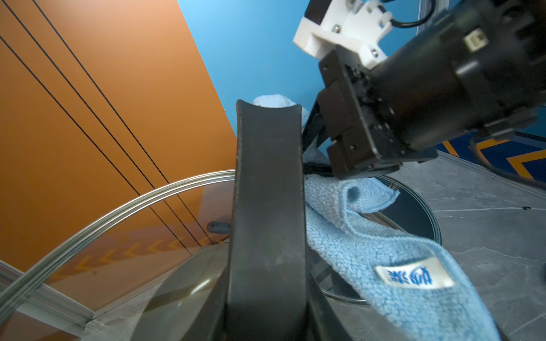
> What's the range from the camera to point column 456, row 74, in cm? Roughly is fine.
Roughly 8 cm.
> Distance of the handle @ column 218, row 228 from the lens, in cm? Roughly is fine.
48 cm from the camera.
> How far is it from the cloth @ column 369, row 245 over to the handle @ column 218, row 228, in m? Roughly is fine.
They're about 0.41 m apart.
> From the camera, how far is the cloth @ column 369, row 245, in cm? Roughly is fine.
Around 13 cm.
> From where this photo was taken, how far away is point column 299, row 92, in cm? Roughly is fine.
Its depth is about 50 cm.
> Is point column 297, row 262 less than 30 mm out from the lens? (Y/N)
N.
